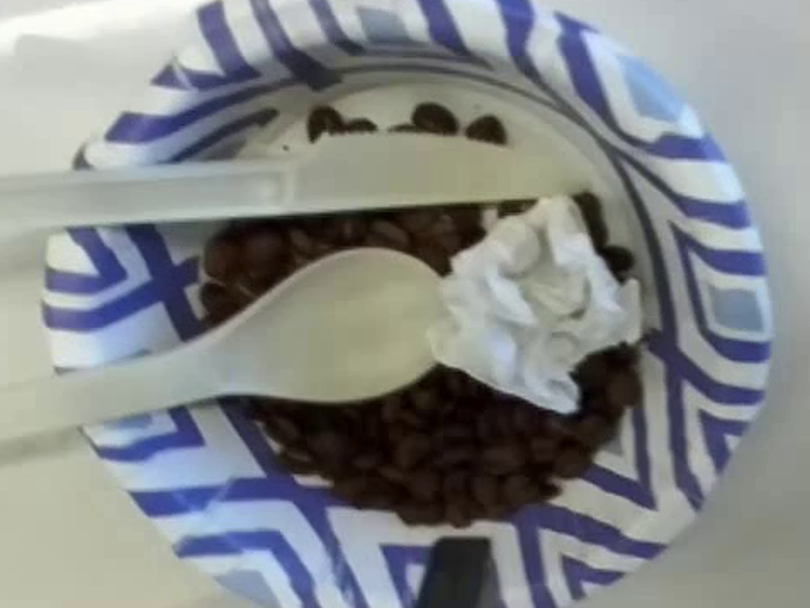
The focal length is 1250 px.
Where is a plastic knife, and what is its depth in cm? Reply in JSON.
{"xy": [172, 191], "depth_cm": 24.3}
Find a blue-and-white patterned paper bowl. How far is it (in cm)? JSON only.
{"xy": [708, 264], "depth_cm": 25.6}
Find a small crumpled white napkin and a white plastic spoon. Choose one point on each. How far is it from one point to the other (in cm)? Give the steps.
Small crumpled white napkin: at (534, 299), depth ≈ 26.7 cm
White plastic spoon: at (343, 333), depth ≈ 27.9 cm
Gap in the image plane ≈ 4.3 cm
Depth gap = 27.9 - 26.7 = 1.2 cm
Distance = √(gap in the image plane² + depth gap²) = √(4.3² + 1.2²) = 4.5 cm
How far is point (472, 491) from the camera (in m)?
0.300
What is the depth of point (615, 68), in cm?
23.3
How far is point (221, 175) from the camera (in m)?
0.244
